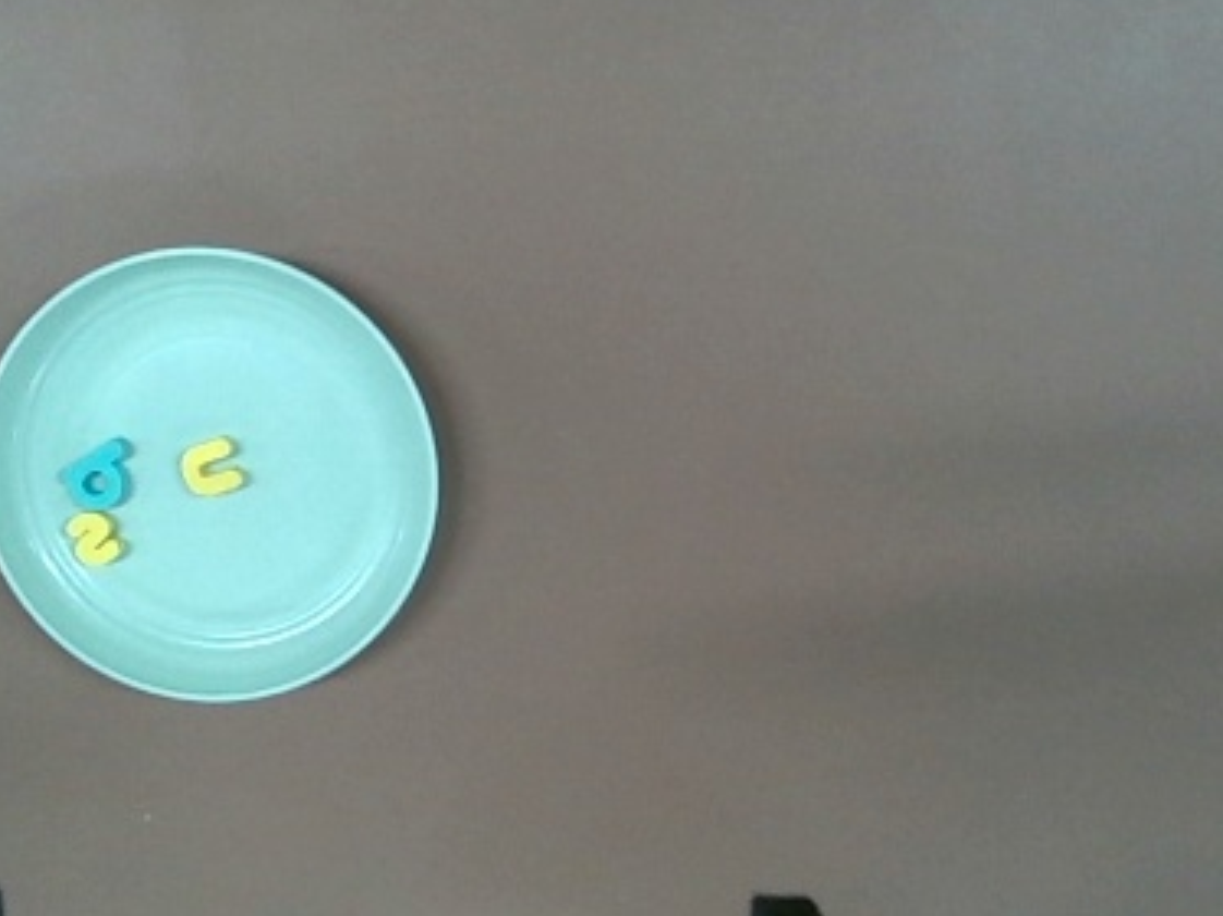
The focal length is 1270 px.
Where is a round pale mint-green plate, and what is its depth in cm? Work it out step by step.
Position in the image: (250, 590)
Endpoints: (206, 250), (206, 698)
Apparent size = 698 − 250 = 448 px
Actual size ≈ 19.8 cm
Distance = focal length × actual size / apparent size = 1270 × 19.8 / 448 = 56.1 cm
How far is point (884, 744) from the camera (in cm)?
58.4
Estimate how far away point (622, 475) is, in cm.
56.1
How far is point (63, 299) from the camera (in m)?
0.526
